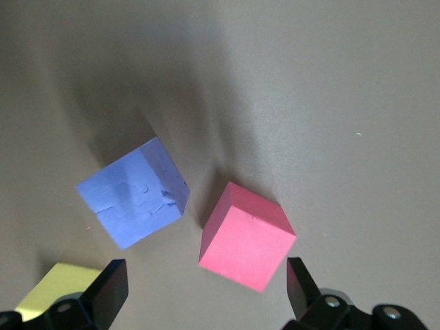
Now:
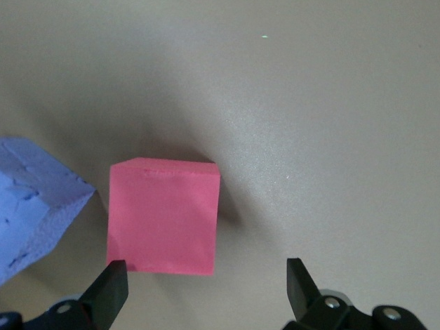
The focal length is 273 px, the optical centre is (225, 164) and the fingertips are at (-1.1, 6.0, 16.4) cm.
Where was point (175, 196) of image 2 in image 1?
[262, 239]
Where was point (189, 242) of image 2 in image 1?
[257, 268]
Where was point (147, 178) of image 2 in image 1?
[250, 221]
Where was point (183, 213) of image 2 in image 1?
[262, 250]
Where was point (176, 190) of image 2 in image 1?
[264, 236]
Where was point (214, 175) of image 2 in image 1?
[292, 235]
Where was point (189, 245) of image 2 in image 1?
[256, 270]
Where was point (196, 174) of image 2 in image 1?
[282, 230]
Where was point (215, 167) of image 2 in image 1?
[291, 226]
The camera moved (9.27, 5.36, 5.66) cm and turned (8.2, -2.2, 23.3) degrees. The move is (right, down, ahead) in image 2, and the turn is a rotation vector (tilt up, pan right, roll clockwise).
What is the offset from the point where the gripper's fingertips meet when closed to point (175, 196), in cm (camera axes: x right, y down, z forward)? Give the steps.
In image 1: (262, 239)
Lens distortion: small
Corrected for the turn = (262, 239) rotated by (-8.2, 2.2, -23.3) degrees = (311, 258)
Shift in x = 311 - 175 = 136 px
Pixels from centre = 311 - 225 = 86 px
Depth = (focal length * move right - pixels from centre * move ahead) / shift = (273 * 9.27 - 86 * 5.66) / 136 = (2530.71 - 486.76) / 136 = 2043.95 / 136 = 15.0 cm
Right of the camera = (x - centre x) * depth / focal length = (175 - 225) * 15.0 / 273 = -2.7 cm
Down from the camera = (y - centre y) * depth / focal length = (196 - 164) * 15.0 / 273 = 1.8 cm
From the fingertips = (right, down, depth) - fingertips = (-2.7, 1.8, 15.0) - (-1.1, 6.0, 16.4) = (-1.6, -4.2, -1.4) cm
If I closed now, would that point be between the fingertips? no
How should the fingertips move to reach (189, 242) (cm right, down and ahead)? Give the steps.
In image 1: (257, 268)
Lens distortion: small
Corrected for the turn = (257, 268) rotated by (-8.2, 2.2, -23.3) degrees = (319, 290)
Shift in x = 319 - 189 = 130 px
Pixels from centre = 319 - 225 = 94 px
Depth = (focal length * move right - pixels from centre * move ahead) / shift = (273 * 9.27 - 94 * 5.66) / 130 = (2530.71 - 532.04) / 130 = 1998.67 / 130 = 15.4 cm
Right of the camera = (x - centre x) * depth / focal length = (189 - 225) * 15.4 / 273 = -2.0 cm
Down from the camera = (y - centre y) * depth / focal length = (242 - 164) * 15.4 / 273 = 4.4 cm
From the fingertips = (right, down, depth) - fingertips = (-2.0, 4.4, 15.4) - (-1.1, 6.0, 16.4) = (-0.9, -1.6, -1.0) cm
If I closed now, would that point be between the fingertips? maybe
